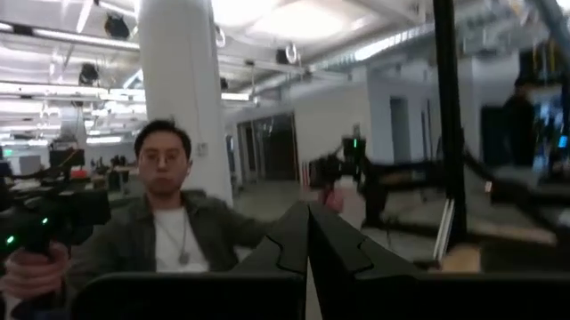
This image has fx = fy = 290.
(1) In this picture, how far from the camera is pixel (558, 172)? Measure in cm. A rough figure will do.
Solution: About 54 cm.
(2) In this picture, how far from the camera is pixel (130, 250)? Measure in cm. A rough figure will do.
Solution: About 82 cm.
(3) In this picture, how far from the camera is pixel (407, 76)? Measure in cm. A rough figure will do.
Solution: About 578 cm.
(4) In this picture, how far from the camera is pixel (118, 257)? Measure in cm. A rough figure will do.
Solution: About 80 cm.
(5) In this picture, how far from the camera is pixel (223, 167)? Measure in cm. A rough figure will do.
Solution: About 302 cm.
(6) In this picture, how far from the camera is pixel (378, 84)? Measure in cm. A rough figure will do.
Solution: About 574 cm.
